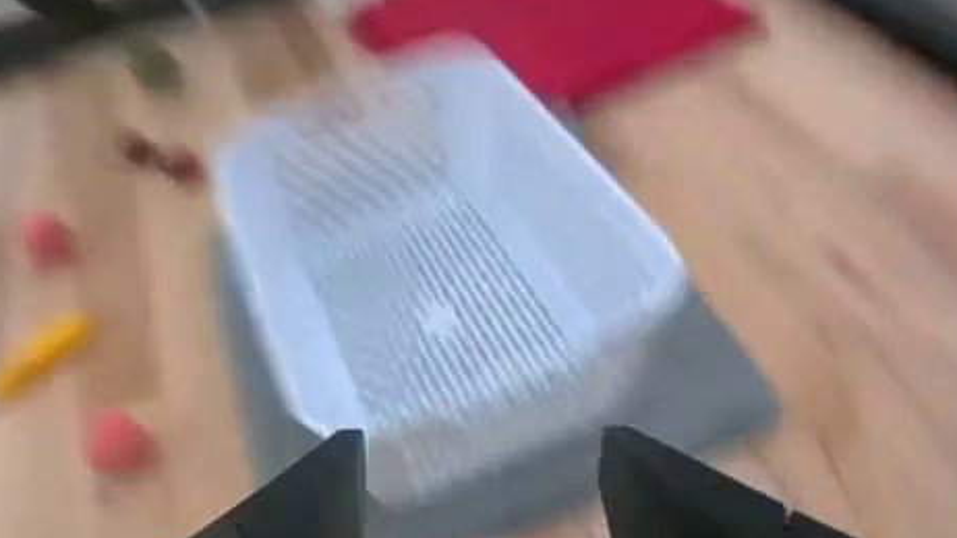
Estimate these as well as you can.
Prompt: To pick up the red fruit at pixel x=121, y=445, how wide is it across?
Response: 2.8 centimeters.

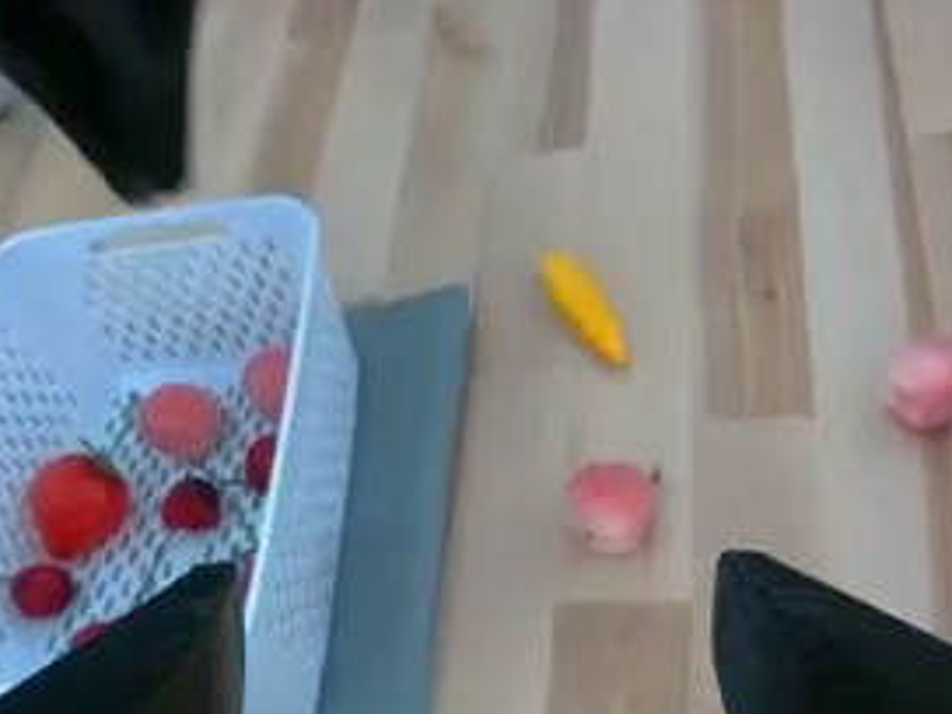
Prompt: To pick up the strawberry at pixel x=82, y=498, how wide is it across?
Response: 3.7 centimeters.

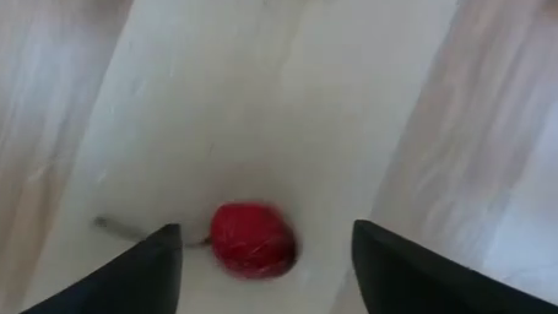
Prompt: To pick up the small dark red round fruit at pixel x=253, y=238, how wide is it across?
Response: 2.3 centimeters.

